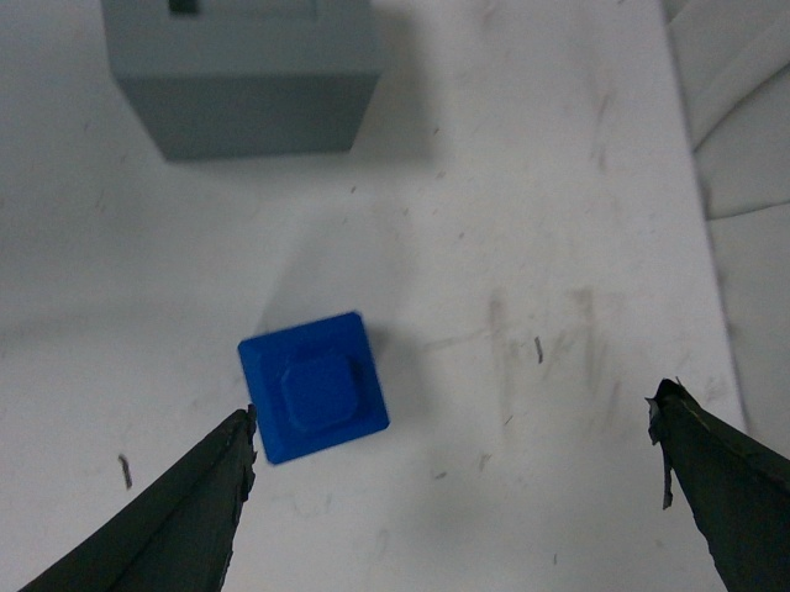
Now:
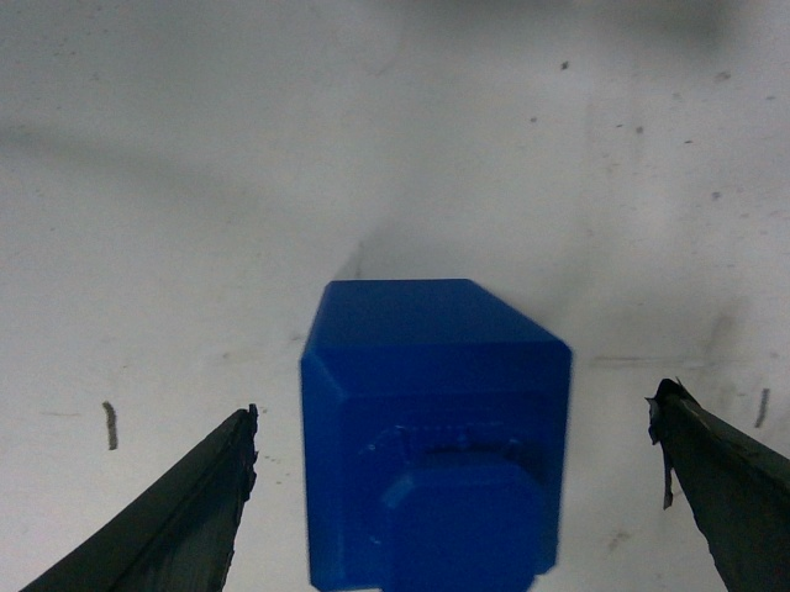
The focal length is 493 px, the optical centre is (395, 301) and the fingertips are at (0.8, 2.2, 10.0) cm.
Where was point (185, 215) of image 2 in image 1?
[150, 327]
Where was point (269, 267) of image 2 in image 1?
[210, 341]
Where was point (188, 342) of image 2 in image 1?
[168, 401]
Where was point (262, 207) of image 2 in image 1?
[198, 308]
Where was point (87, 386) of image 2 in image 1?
[105, 448]
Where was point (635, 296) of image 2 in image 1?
[436, 302]
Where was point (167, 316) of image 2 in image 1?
[151, 388]
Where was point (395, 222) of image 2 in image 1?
[279, 298]
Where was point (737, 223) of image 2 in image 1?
[479, 248]
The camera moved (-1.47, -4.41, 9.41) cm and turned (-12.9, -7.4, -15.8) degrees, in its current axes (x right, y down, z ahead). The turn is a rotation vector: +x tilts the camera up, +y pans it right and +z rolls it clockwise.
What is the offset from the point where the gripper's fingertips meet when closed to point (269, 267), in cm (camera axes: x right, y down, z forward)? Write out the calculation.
In image 1: (210, 341)
Lens distortion: small
With the camera's turn undone = (210, 341) rotated by (12.9, 7.4, 15.8) degrees = (288, 189)
Disparity in y = 189 − 267 = -78 px
Pixels from centre = 189 − 301 = -112 px
Depth = (focal length × move down − pixels from centre × move ahead) / disparity = (493 × (-4.41) − (-112) × 9.41) / (-78) = (-2174.13 − (-1053.92)) / (-78) = -1120.21 / (-78) = 14.4 cm
Right of the camera = (x − centre x) × depth / focal length = (269 − 395) × 14.4 / 493 = -3.7 cm
Down from the camera = (y − centre y) × depth / focal length = (267 − 301) × 14.4 / 493 = -1.0 cm
Offset = (right, down, depth) − fingertips = (-3.7, -1.0, 14.4) − (0.8, 2.2, 10.0) = (-4.5, -3.2, 4.4) cm
Would the fingertips close on that exact spot? no
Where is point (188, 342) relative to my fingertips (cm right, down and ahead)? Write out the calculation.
In image 1: (168, 401)
Lens distortion: small
With the camera's turn undone = (168, 401) rotated by (12.9, 7.4, 15.8) degrees = (239, 235)
Disparity in y = 235 − 342 = -107 px
Pixels from centre = 235 − 301 = -66 px
Depth = (focal length × move down − pixels from centre × move ahead) / disparity = (493 × (-4.41) − (-66) × 9.41) / (-107) = (-2174.13 − (-621.06)) / (-107) = -1553.07 / (-107) = 14.5 cm
Right of the camera = (x − centre x) × depth / focal length = (188 − 395) × 14.5 / 493 = -6.1 cm
Down from the camera = (y − centre y) × depth / focal length = (342 − 301) × 14.5 / 493 = 1.2 cm
Offset = (right, down, depth) − fingertips = (-6.1, 1.2, 14.5) − (0.8, 2.2, 10.0) = (-6.9, -1.0, 4.5) cm
Would the fingertips close on that exact spot? no
